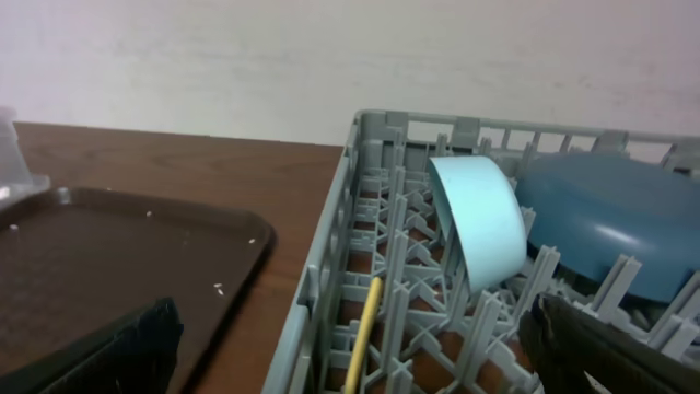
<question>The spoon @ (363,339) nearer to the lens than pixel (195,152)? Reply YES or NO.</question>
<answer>YES</answer>
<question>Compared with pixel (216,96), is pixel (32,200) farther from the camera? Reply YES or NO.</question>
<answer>NO</answer>
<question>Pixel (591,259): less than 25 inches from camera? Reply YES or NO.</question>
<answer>YES</answer>
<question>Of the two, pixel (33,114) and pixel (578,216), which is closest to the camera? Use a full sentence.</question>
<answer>Between pixel (33,114) and pixel (578,216), the lens is nearest to pixel (578,216).</answer>
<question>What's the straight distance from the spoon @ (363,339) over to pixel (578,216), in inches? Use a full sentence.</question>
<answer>The spoon @ (363,339) and pixel (578,216) sit about 7.9 inches from each other.</answer>
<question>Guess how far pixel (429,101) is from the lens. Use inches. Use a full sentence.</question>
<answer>The z-distance from the camera to pixel (429,101) is 22.4 inches.</answer>
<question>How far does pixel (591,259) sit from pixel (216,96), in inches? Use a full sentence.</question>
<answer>In the real scene, pixel (216,96) and pixel (591,259) are separated by 22.2 inches, point to point.</answer>
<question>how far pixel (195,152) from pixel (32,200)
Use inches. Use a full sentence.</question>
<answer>From pixel (195,152) to pixel (32,200) it is 8.5 inches.</answer>
